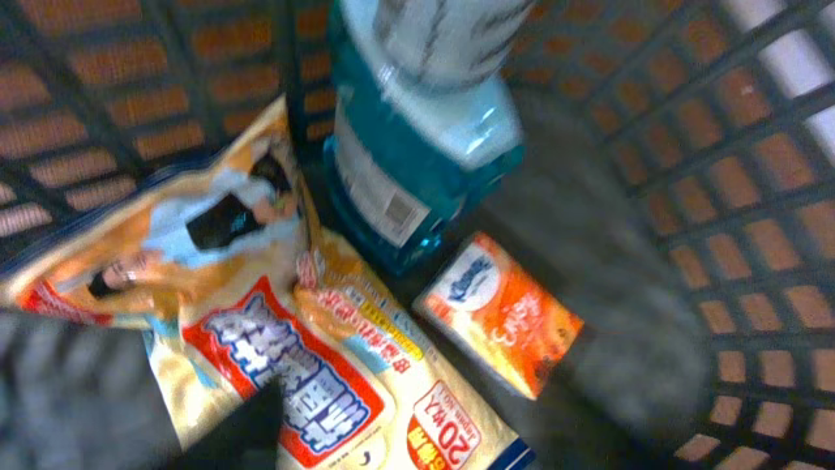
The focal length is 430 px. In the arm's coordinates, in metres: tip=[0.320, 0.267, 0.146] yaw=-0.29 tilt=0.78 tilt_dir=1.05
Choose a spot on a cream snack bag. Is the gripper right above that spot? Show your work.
Cream snack bag: pixel (210, 265)
Spot straight below the gripper: (368, 376)
Error right in the image ≈ -0.064 m
Error up in the image ≈ 0.040 m
Image right, in the arm's axes = (cos(yaw), sin(yaw)) = (cos(-0.29), sin(-0.29)) = (0.958, -0.286)
Image up, in the arm's axes = (-sin(yaw), cos(yaw)) = (0.286, 0.958)
Move = error right × image right + error up × image up = -0.064 × (0.958, -0.286) + 0.040 × (0.286, 0.958) = (-0.050, 0.057) m
New position = tip + move = (0.320, 0.267) + (-0.050, 0.057) = (0.270, 0.324) m
Length of the move = √((-0.050)² + 0.057²) = 0.076 m
Lined up (within 0.02 m)? 0.076 ≥ 0.02, so no
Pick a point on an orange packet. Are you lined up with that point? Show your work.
Orange packet: pixel (491, 307)
Spot straight below the gripper: (368, 376)
Error right in the image ≈ 0.059 m
Error up in the image ≈ 0.032 m
Image right, in the arm's axes = (cos(yaw), sin(yaw)) = (cos(-0.29), sin(-0.29)) = (0.958, -0.286)
Image up, in the arm's axes = (-sin(yaw), cos(yaw)) = (0.286, 0.958)
Move = error right × image right + error up × image up = 0.059 × (0.958, -0.286) + 0.032 × (0.286, 0.958) = (0.066, 0.014) m
New position = tip + move = (0.320, 0.267) + (0.066, 0.014) = (0.386, 0.281) m
Length of the move = √(0.066² + 0.014²) = 0.067 m
Lined up (within 0.02 m)? 0.067 ≥ 0.02, so no
